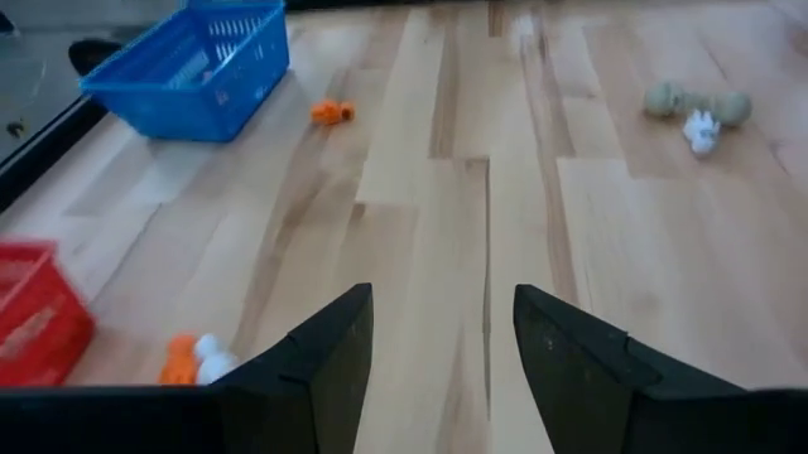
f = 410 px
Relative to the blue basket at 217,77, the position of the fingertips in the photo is lower.
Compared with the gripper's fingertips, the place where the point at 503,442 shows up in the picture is lower.
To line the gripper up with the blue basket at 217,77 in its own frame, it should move 149 mm left and 59 mm up.
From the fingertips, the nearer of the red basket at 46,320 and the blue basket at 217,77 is the red basket.
